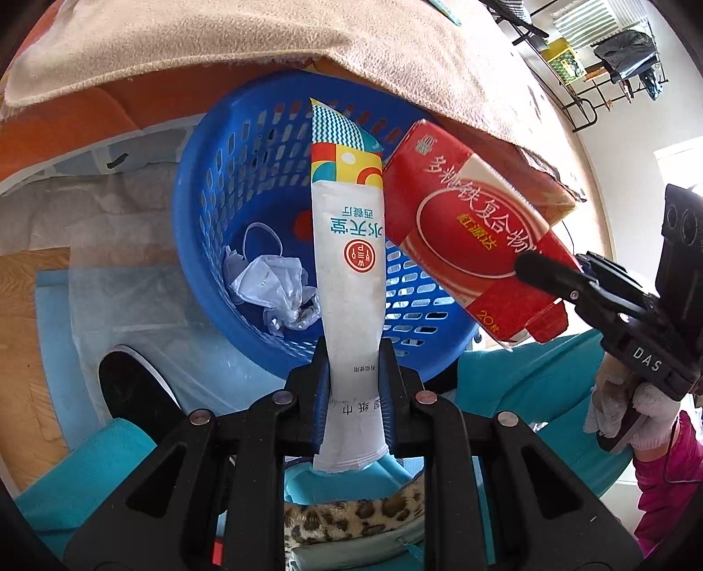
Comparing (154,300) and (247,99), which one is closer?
(247,99)

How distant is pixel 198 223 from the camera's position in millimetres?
132

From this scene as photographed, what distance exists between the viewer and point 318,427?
70 millimetres

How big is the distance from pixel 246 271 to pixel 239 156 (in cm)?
14.5

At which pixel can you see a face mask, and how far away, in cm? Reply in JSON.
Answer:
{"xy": [273, 281], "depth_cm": 32.6}

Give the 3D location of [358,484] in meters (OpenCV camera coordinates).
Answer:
(0.009, 0.309, 0.319)

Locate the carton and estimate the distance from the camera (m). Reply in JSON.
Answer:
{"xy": [466, 224], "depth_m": 0.146}

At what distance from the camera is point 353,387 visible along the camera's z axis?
0.103 metres

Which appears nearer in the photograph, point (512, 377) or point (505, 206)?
point (505, 206)

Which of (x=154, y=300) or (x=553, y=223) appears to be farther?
(x=553, y=223)

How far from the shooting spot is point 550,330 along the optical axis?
138mm

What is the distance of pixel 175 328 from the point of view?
305 millimetres

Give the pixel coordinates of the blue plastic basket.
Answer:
(211, 207)

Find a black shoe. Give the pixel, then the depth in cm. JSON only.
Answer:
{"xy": [132, 387], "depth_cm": 23.8}

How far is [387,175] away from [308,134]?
13.8 cm

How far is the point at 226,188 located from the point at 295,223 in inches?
6.84

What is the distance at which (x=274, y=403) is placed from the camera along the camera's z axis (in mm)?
73

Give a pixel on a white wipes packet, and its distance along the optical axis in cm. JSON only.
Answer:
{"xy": [349, 246], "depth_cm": 11.3}

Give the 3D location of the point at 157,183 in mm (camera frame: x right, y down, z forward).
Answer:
(-293, -141, 311)

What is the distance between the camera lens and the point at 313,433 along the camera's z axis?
0.221 feet

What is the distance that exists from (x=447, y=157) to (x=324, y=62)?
86 mm

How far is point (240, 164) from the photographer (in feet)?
0.717
